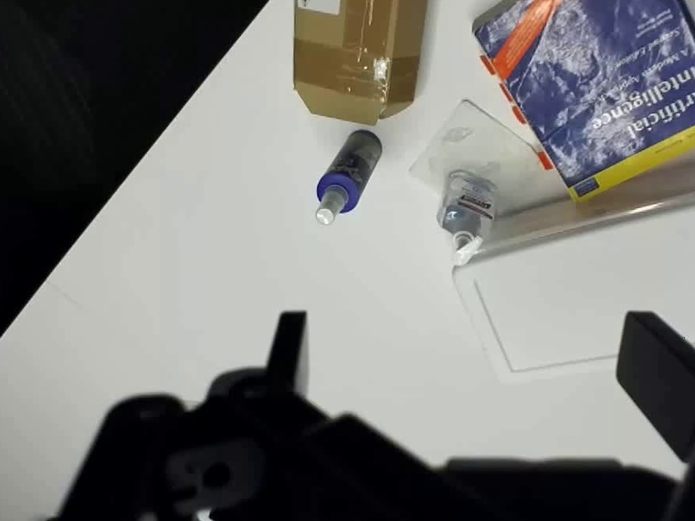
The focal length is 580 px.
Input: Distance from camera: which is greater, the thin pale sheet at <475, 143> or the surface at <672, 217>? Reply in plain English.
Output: The thin pale sheet at <475, 143> is further.
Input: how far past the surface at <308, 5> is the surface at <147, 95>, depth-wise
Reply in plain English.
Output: The surface at <147, 95> is farther by 992 mm.
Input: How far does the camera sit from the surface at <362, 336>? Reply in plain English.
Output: About 949 mm from the camera.
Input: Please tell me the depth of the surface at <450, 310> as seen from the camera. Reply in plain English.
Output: The surface at <450, 310> sits about 874 mm away.
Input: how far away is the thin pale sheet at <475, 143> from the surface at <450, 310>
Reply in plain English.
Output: Roughly 268 mm.
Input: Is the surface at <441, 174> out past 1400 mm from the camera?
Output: no
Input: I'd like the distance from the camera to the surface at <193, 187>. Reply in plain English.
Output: Maybe 868 mm.
